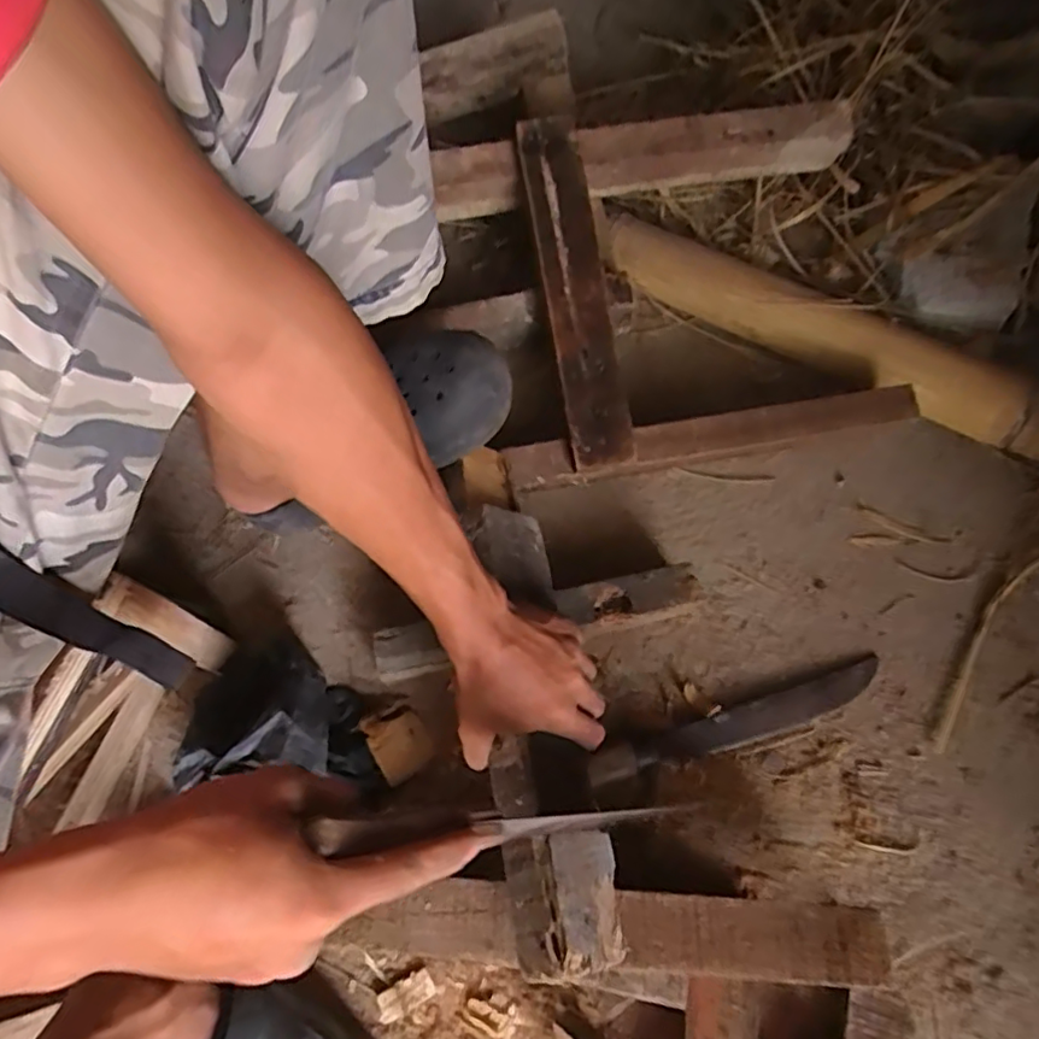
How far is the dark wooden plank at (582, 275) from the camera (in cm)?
67.0
